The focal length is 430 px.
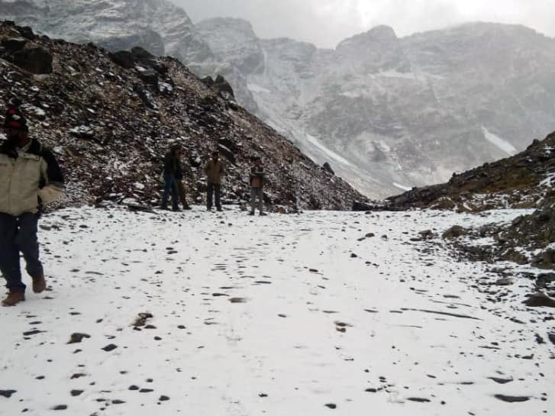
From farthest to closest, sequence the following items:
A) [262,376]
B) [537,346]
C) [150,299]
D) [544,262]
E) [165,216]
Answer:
[165,216]
[544,262]
[150,299]
[537,346]
[262,376]

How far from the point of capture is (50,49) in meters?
26.5

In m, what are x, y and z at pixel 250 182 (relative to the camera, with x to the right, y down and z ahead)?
(-1.23, -1.22, 20.27)

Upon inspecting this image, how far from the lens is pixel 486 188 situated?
26.6m

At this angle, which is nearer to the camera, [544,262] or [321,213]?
[544,262]

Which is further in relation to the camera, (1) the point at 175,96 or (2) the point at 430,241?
(1) the point at 175,96

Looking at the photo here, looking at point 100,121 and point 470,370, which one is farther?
point 100,121

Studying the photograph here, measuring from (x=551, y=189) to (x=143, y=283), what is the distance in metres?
21.4

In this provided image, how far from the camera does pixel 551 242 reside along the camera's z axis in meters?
10.9

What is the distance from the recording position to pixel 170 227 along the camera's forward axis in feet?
49.0

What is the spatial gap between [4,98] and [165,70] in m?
17.4

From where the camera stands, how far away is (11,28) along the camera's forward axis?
2572cm

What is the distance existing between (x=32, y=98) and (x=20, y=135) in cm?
1646

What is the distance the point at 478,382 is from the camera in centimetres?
520

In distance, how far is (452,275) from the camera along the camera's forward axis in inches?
420

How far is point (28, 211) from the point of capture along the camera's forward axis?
7.13m

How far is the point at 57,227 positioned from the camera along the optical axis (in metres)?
12.3

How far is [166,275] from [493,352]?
6.32 metres

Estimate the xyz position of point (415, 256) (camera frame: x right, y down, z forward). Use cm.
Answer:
(417, 145, 1272)

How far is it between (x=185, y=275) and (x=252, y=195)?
1126 centimetres

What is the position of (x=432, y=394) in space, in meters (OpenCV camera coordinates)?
(1.79, 2.15, 4.85)

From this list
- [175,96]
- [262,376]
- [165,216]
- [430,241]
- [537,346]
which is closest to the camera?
[262,376]

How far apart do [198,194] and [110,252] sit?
11.7 meters
